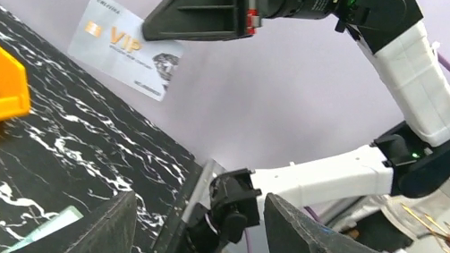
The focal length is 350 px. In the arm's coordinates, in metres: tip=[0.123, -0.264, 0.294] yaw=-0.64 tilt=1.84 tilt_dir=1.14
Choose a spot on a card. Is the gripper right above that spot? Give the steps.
Card: at (125, 46)
Spot straight below the gripper: below the image
Offset right in the image ≈ -0.064 m
Offset up in the image ≈ 0.173 m
Image right, in the arm's axes = (cos(yaw), sin(yaw)) = (cos(-0.64), sin(-0.64)) = (0.802, -0.597)
Image up, in the arm's axes = (-sin(yaw), cos(yaw)) = (0.597, 0.802)
Move = offset right × image right + offset up × image up = -0.064 × (0.802, -0.597) + 0.173 × (0.597, 0.802) = (0.052, 0.177) m
New position = tip + move = (0.123, -0.264) + (0.052, 0.177) = (0.175, -0.087) m
Distance to move = √(0.052² + 0.177²) = 0.184 m
Lined up (within 0.02 m)? 0.184 ≥ 0.02, so no
